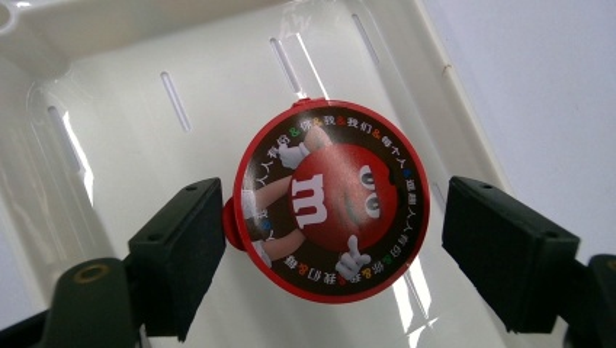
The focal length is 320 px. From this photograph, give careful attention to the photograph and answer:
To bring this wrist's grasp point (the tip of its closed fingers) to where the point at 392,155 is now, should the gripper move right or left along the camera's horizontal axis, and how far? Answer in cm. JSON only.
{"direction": "right", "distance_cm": 2.0}

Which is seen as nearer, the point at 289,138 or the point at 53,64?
the point at 289,138

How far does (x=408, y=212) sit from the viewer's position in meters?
0.10

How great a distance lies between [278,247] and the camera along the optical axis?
0.307 ft

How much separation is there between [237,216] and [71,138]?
127 mm

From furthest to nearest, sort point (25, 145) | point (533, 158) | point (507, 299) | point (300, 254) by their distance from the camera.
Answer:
1. point (533, 158)
2. point (25, 145)
3. point (300, 254)
4. point (507, 299)

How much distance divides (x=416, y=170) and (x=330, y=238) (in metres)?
0.04

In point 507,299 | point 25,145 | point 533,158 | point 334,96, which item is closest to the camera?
point 507,299

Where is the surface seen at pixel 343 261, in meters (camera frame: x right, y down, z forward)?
(0.011, 0.026, 0.096)

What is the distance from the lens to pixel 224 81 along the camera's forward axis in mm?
176

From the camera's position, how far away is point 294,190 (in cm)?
9.6

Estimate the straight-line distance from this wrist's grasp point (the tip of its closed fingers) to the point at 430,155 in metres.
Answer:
0.11

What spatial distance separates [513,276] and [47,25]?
0.631 feet

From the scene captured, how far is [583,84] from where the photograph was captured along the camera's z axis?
23.6 cm

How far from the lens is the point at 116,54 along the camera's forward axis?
16.6 cm

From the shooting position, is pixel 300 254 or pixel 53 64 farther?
pixel 53 64

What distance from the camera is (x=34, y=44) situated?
0.454ft

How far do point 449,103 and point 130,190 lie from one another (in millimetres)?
174

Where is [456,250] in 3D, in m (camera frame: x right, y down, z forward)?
(0.043, 0.022, 0.090)

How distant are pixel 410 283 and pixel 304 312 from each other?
64 millimetres

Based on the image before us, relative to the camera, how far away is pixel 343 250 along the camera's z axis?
96 mm

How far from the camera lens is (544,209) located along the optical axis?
0.21 meters

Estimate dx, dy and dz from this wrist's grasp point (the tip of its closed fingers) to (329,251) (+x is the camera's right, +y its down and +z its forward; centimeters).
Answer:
(-0.2, 1.5, -1.7)

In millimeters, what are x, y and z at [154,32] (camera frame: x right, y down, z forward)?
(-81, -76, 166)

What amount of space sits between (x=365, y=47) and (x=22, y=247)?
0.638 feet

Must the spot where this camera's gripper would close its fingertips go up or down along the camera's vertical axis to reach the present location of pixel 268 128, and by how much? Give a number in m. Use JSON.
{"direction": "up", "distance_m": 0.021}

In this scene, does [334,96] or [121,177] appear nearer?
[121,177]
